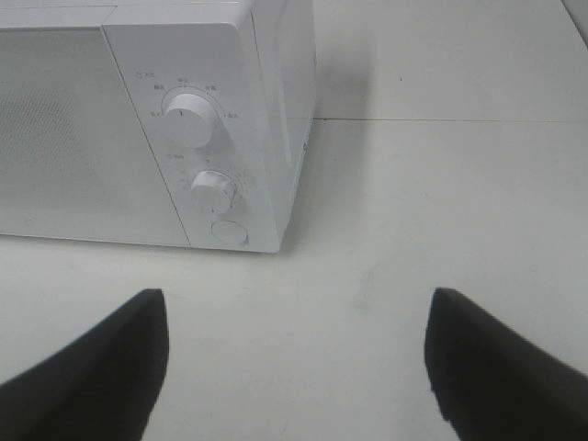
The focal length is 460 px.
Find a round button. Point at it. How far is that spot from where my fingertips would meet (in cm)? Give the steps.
Where the fingertips would meet: at (294, 322), depth ≈ 12.0 cm
Round button: at (227, 231), depth ≈ 43.8 cm
Forward = object depth - fingertip depth = 43.8 - 12.0 = 31.8 cm
Right of the fingertips ≈ -6.4 cm
Down from the fingertips ≈ -0.4 cm
Total distance = √(forward² + right² + down²) = √(31.8² + (-6.4)² + (-0.4)²) = 32.4 cm
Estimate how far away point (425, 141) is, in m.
0.57
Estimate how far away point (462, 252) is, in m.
0.45
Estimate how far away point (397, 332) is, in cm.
40.0
